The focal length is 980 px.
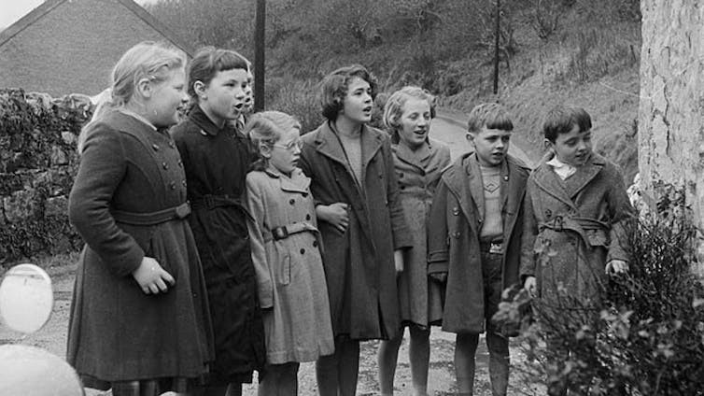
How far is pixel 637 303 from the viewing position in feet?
10.3

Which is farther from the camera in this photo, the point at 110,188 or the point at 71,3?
the point at 71,3

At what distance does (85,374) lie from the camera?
377cm

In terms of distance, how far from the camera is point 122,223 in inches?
151

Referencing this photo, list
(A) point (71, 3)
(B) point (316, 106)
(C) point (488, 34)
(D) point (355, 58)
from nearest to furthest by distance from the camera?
1. (B) point (316, 106)
2. (A) point (71, 3)
3. (C) point (488, 34)
4. (D) point (355, 58)

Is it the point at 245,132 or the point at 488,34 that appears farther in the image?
the point at 488,34

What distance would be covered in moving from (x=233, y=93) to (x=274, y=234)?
70 cm

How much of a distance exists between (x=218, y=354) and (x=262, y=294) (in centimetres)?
37

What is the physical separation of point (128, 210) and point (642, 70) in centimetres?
252

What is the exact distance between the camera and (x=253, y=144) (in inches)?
185

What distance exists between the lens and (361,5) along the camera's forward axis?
5500 cm

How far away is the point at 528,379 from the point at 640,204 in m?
2.24

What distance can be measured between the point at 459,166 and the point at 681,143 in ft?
4.62

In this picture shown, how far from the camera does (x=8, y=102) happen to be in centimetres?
1093

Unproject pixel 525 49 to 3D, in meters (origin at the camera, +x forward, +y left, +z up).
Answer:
(35.50, -6.26, 5.35)

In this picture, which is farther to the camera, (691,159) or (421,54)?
(421,54)

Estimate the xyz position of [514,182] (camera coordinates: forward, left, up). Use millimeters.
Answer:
(5074, -842, 80)

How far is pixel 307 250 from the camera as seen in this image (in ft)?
15.4

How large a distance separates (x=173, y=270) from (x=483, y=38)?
36.7 meters

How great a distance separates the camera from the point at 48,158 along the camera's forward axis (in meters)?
11.6

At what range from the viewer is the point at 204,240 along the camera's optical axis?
167 inches

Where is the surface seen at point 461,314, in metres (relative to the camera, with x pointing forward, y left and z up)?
(5.07, -0.57, -0.60)

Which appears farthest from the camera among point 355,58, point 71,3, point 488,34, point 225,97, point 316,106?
point 355,58
